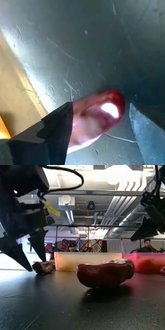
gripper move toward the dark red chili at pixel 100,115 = 2 mm to the left; 7 mm down; 4 mm forward
